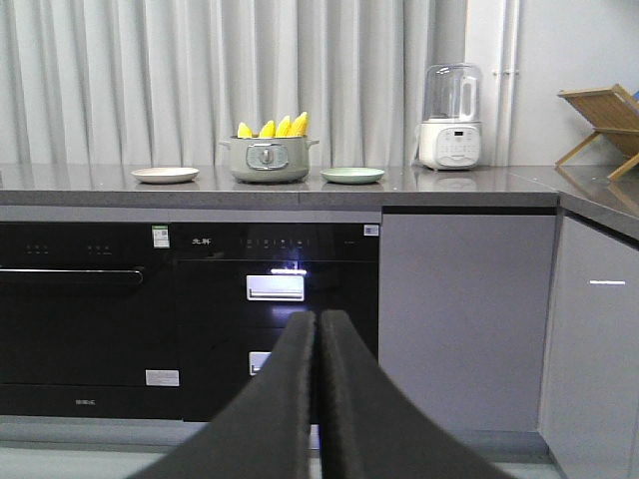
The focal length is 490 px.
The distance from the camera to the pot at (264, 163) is 1.4 m.
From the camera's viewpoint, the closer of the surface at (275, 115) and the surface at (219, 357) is the surface at (219, 357).
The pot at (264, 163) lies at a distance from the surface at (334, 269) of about 0.4 m.
